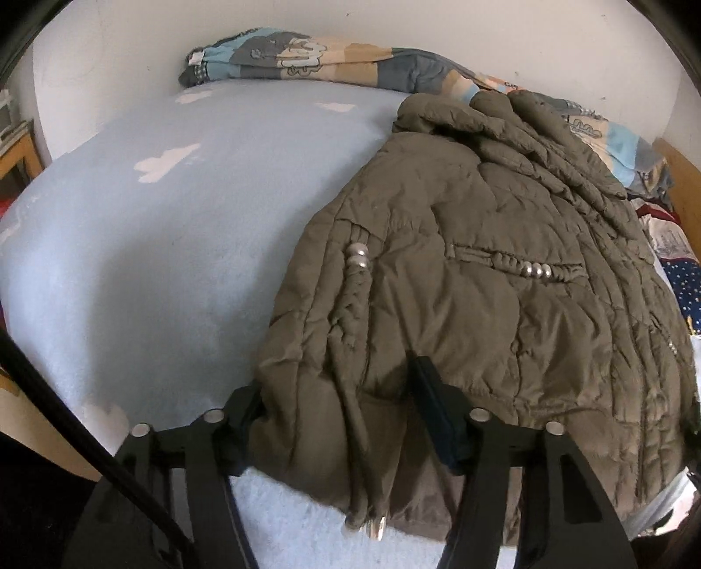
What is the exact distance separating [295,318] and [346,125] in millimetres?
324

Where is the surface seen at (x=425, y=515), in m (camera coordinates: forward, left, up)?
(0.077, -0.031, -0.088)

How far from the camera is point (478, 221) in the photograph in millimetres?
164

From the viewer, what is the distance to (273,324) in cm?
11.5

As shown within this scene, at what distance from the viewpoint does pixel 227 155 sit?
0.25m

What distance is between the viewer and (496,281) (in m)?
0.14

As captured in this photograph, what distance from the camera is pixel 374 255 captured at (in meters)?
0.14

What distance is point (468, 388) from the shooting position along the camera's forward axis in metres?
0.10

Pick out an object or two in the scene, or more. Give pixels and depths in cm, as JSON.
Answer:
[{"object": "olive padded jacket", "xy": [504, 272], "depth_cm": 14.6}]

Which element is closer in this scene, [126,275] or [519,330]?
[519,330]

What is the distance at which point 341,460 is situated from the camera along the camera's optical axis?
8.5 centimetres

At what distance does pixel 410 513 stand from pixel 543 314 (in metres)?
0.13

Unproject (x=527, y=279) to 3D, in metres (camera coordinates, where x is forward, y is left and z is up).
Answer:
(0.146, -0.115, 0.008)

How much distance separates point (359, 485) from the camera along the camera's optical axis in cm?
8.2

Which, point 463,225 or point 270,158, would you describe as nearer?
point 463,225

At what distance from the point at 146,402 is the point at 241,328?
6.9cm

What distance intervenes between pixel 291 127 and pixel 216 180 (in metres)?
0.15

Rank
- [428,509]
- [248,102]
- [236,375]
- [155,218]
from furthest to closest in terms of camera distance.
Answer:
[248,102]
[155,218]
[236,375]
[428,509]
